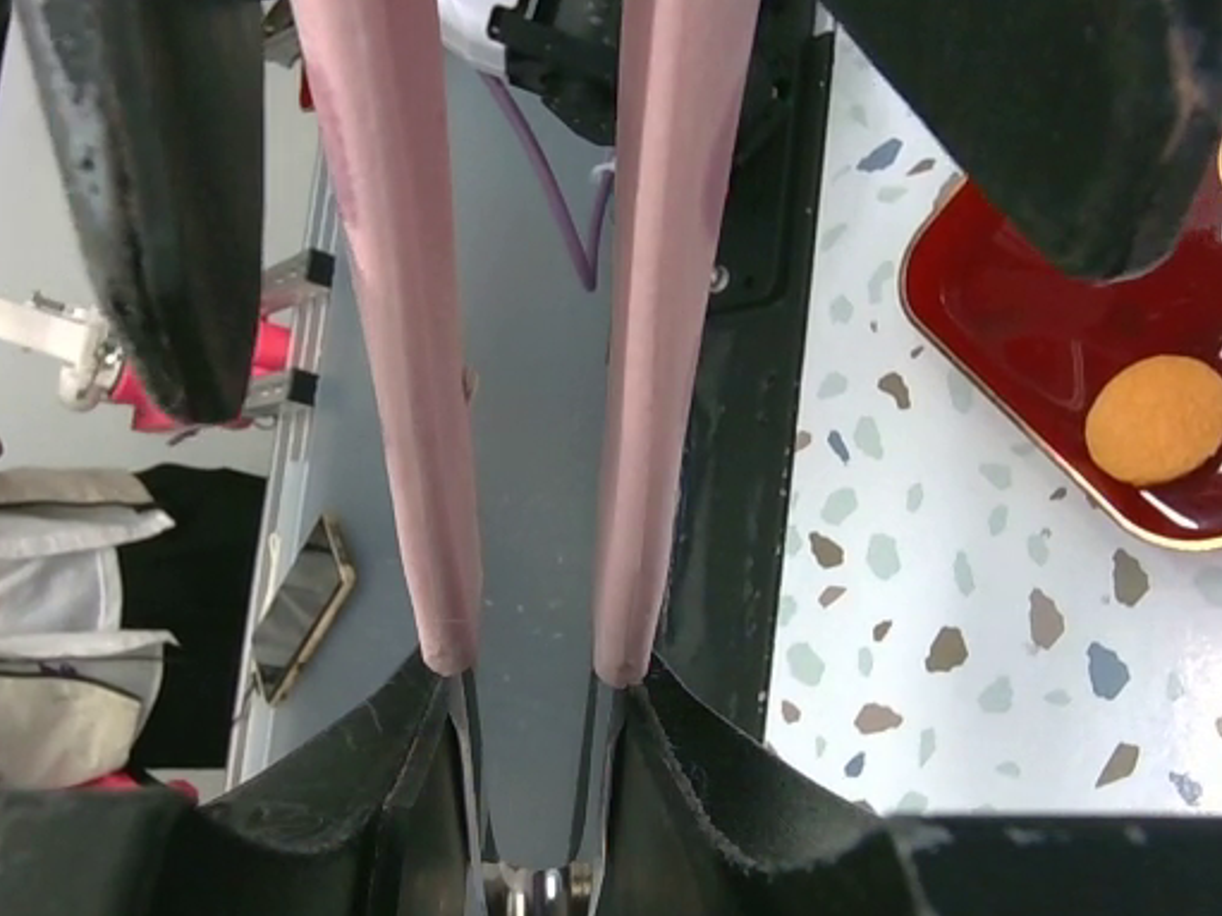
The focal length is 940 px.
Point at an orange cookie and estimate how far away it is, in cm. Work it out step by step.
Pixel: (1158, 419)
Edges: (1115, 376), (1201, 462)
Size in pixels = sqrt((1201 - 1115)^2 + (462 - 376)^2) = 122 px
Actual size: about 4.0 cm
Depth = focal length * actual size / size in pixels = 940 * 4.0 / 122 = 30.8 cm
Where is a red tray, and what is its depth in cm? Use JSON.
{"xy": [1041, 340], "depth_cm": 34.5}
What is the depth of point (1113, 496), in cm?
30.5
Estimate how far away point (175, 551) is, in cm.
93.8
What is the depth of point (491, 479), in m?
0.604
